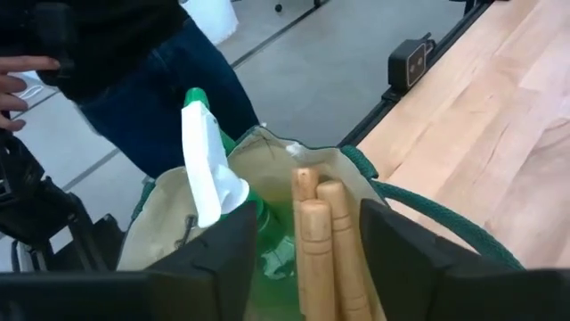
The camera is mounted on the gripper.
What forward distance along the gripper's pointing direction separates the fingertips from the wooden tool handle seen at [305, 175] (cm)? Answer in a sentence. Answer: Looking down the gripper's axis, the fingertips are behind the wooden tool handle seen at [305, 175] by 5.5 centimetres.
